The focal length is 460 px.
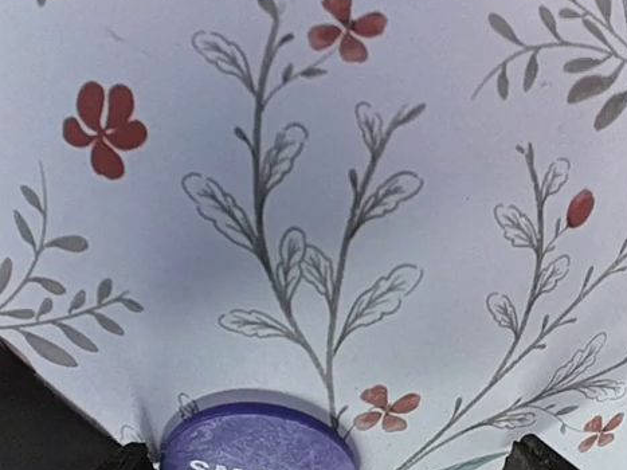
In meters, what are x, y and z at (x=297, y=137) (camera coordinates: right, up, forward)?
(-0.003, 0.016, 0.075)

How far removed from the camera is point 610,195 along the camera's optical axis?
3.07 inches

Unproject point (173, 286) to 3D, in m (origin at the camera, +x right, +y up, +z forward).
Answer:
(-0.026, -0.010, 0.083)

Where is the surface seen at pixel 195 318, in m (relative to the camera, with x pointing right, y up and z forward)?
(-0.023, -0.016, 0.085)

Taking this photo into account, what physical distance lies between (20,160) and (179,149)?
0.03m

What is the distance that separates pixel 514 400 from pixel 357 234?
0.06 m

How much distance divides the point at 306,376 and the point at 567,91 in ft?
0.24

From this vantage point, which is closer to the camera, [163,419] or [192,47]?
[192,47]

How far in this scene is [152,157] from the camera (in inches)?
2.98

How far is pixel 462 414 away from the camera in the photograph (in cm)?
9.3

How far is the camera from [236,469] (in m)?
0.09

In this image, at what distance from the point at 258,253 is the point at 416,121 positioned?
3.6 cm

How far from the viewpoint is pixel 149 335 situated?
3.39 inches

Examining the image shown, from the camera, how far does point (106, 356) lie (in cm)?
8.8

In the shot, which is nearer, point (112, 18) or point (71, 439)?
point (112, 18)

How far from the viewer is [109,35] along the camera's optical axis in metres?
0.07

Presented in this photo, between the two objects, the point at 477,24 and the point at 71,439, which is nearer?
the point at 477,24

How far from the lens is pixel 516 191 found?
0.08 m

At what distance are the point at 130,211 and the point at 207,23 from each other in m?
0.04

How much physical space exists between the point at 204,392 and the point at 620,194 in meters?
0.10

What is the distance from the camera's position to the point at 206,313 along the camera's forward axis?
8.5cm
